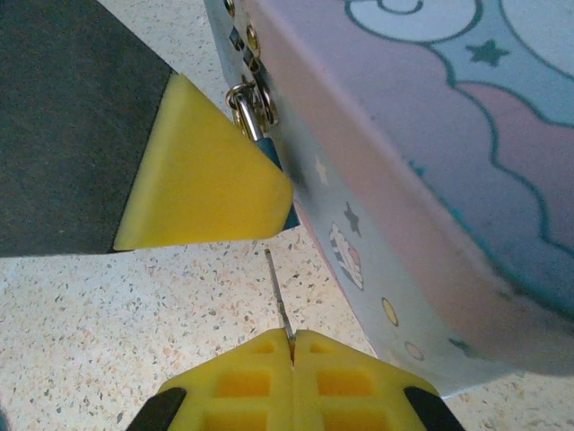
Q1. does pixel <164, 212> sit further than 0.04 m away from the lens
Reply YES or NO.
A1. YES

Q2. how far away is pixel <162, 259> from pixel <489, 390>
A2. 0.173 m

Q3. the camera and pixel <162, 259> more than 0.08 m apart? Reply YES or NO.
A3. YES

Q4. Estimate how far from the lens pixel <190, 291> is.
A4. 0.191 m

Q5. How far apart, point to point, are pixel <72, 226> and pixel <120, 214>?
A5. 0.008 m

